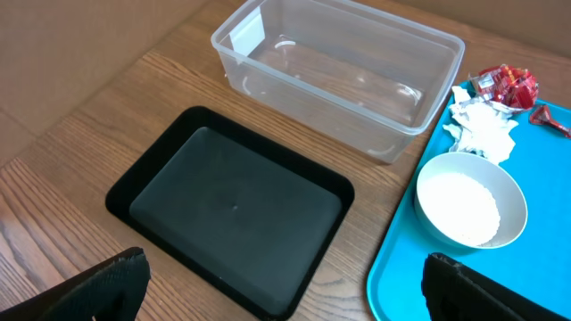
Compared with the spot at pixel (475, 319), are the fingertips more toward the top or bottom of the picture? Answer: Top.
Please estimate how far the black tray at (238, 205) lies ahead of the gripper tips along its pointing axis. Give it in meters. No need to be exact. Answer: 0.25 meters.
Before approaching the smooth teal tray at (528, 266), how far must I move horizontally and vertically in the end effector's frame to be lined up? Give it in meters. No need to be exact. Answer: Right 0.29 meters, down 0.19 meters.
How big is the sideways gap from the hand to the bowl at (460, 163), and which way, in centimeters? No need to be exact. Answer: Right 22 centimeters.
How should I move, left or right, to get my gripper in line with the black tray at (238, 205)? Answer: Left.
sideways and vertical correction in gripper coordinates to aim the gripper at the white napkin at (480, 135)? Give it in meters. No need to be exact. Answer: Right 0.26 meters, down 0.07 meters.
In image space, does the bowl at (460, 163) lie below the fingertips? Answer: No.
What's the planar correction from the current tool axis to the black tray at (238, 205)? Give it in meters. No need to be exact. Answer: Left 0.06 meters, down 0.15 meters.
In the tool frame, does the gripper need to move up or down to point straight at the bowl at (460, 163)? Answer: Down.
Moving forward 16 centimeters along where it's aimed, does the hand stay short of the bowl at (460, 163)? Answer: Yes.
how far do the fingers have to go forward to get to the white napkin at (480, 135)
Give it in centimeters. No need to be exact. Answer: 30 centimeters.
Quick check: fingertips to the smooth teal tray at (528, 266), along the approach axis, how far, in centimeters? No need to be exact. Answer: 18 centimeters.
